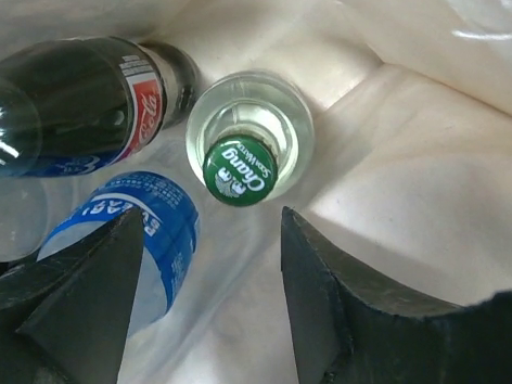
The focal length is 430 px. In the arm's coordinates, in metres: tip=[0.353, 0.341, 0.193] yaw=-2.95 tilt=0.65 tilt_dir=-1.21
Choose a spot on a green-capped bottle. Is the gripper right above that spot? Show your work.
Green-capped bottle: pixel (250, 137)
Spot straight below the gripper: (213, 209)
Offset right in the image ≈ 0.012 m
Offset up in the image ≈ 0.026 m
Image right, in the arm's axes = (cos(yaw), sin(yaw)) = (cos(-2.95), sin(-2.95)) = (-0.982, -0.190)
Image up, in the arm's axes = (-sin(yaw), cos(yaw)) = (0.190, -0.982)
Move = offset right × image right + offset up × image up = 0.012 × (-0.982, -0.190) + 0.026 × (0.190, -0.982) = (-0.007, -0.028) m
Goal = tip + move = (0.353, 0.341) + (-0.007, -0.028) = (0.346, 0.313) m
Distance to move = √((-0.007)² + (-0.028)²) = 0.029 m
Lined up (within 0.02 m)? 0.029 ≥ 0.02, so no
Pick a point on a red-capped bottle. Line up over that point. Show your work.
Red-capped bottle: pixel (63, 107)
Spot straight below the gripper: (213, 209)
Offset right in the image ≈ -0.048 m
Offset up in the image ≈ 0.038 m
Image right, in the arm's axes = (cos(yaw), sin(yaw)) = (cos(-2.95), sin(-2.95)) = (-0.982, -0.190)
Image up, in the arm's axes = (-sin(yaw), cos(yaw)) = (0.190, -0.982)
Move = offset right × image right + offset up × image up = -0.048 × (-0.982, -0.190) + 0.038 × (0.190, -0.982) = (0.054, -0.028) m
Goal = tip + move = (0.353, 0.341) + (0.054, -0.028) = (0.407, 0.313) m
Distance to move = √(0.054² + (-0.028)²) = 0.061 m
Already lined up (within 0.02 m)? 0.061 ≥ 0.02, so no
